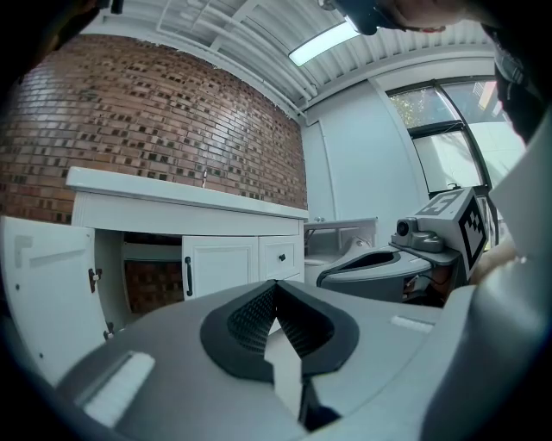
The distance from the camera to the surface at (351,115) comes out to 1.41 m.
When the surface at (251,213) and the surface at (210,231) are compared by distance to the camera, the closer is the surface at (210,231).
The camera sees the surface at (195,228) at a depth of 0.37 m.
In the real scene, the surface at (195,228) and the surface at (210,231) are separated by 0.05 m, point to point.
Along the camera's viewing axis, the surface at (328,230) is 1.53 m out.
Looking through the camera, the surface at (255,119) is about 1.27 m away.
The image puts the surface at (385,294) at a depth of 0.08 m.
